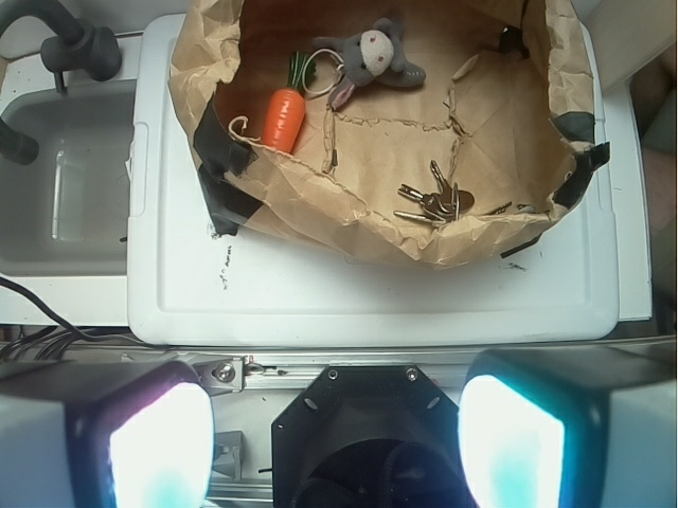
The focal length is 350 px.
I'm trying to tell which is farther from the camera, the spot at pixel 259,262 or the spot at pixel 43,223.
spot at pixel 43,223
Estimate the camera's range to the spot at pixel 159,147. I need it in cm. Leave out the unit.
29.1
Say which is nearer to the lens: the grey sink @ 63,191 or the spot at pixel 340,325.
spot at pixel 340,325
